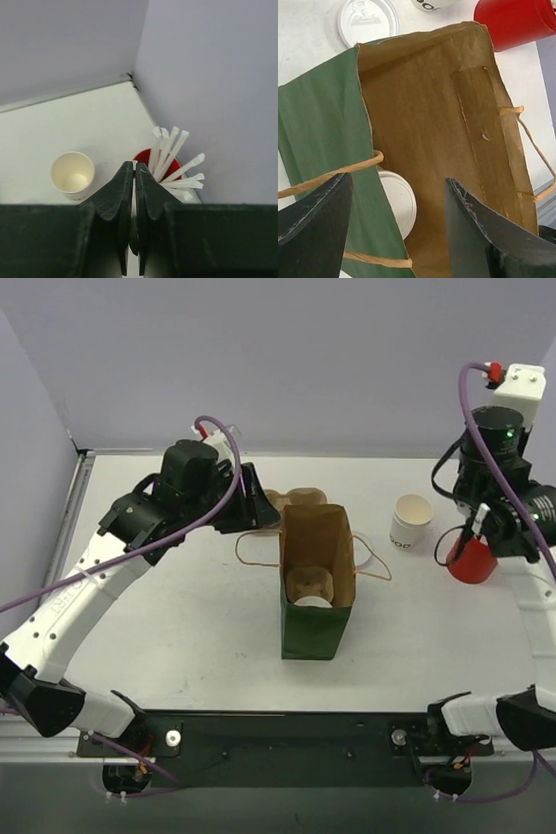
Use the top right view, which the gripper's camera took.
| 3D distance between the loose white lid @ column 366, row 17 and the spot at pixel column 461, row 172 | 27.8 cm |
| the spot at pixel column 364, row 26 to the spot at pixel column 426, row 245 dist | 31.2 cm |
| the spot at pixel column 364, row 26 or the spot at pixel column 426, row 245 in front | the spot at pixel column 426, row 245 |
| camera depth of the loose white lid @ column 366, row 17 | 48.4 cm |
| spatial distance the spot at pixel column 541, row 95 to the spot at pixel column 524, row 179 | 49.7 cm |
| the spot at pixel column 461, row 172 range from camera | 34.2 cm |
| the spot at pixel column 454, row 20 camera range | 59.4 cm |
